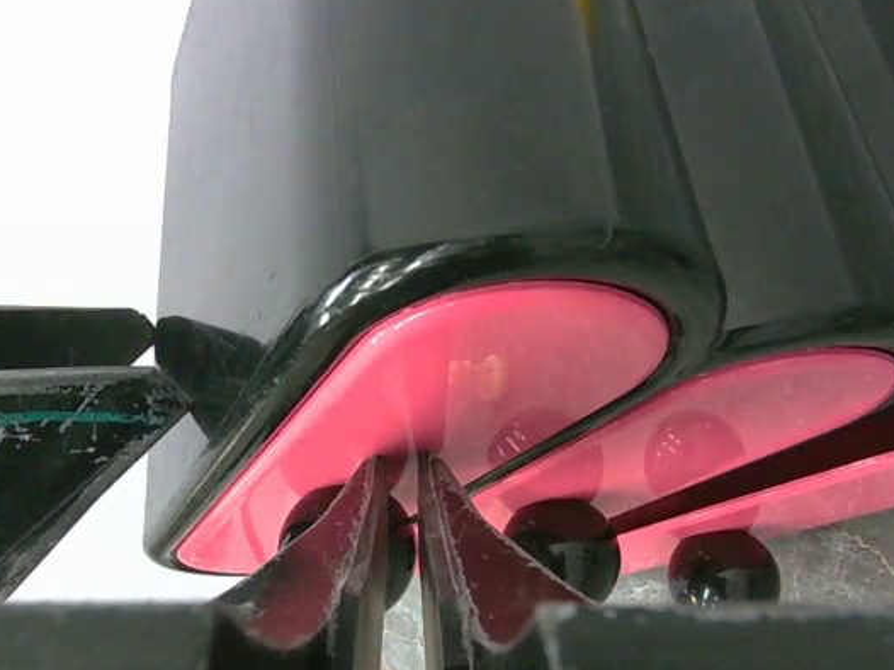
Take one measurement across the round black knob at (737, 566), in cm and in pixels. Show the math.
Real size ≈ 2.9 cm
Edges: (667, 572), (775, 564)
Size in the image = sqrt((775 - 667)^2 + (572 - 564)^2) = 108 px
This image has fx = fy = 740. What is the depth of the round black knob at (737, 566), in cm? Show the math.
Depth = focal length * real size / size in the image = 740 * 2.9 / 108 = 19.9 cm
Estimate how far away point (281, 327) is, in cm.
11.7
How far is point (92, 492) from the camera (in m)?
0.163
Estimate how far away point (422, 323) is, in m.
0.104
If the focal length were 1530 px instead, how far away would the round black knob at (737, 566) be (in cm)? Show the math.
Depth = focal length * real size / size in the image = 1530 * 2.9 / 108 = 41.1 cm
